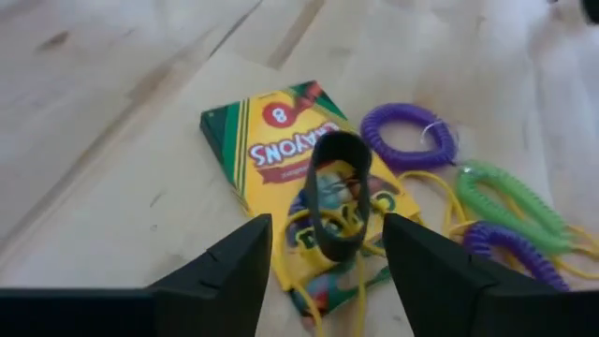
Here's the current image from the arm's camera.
The yellow-and-green crayon box at pixel [271, 149] — how far ahead of the fingertips along the approach axis?
=> 4.5 cm
Move the end effector until it points at the yellow-and-green crayon box at pixel [271, 149] — how far in each direction, sideways and vertical?
=> Left: 2.5 cm and up: 1.6 cm
